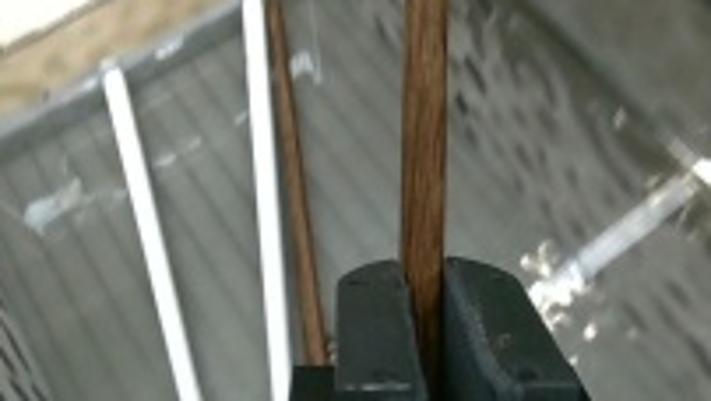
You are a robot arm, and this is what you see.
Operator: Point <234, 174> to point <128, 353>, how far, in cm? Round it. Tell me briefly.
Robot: ~7 cm
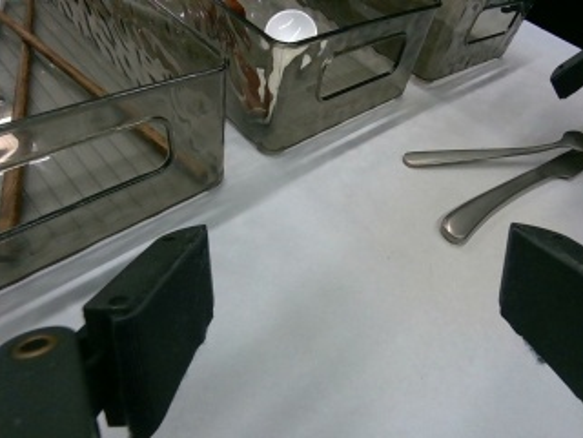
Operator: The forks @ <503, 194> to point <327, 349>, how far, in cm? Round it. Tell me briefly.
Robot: ~17 cm
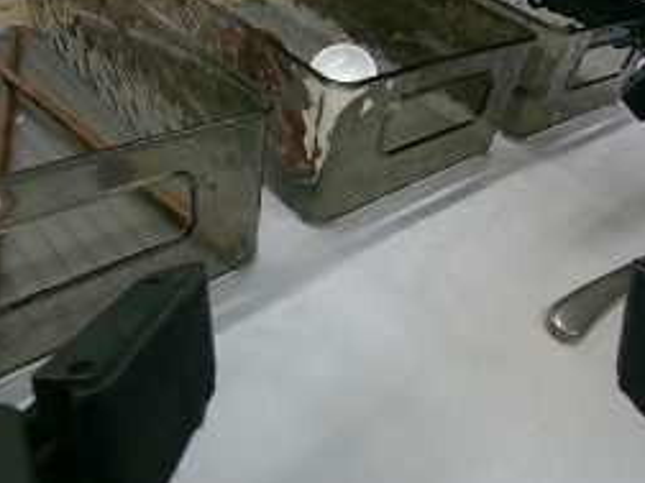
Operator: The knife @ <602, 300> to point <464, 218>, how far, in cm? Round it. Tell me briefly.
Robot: ~8 cm
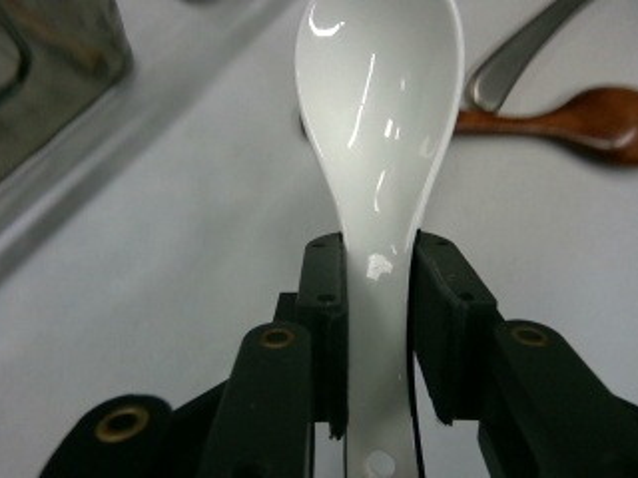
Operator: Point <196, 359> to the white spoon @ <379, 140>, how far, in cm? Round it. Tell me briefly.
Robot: ~10 cm
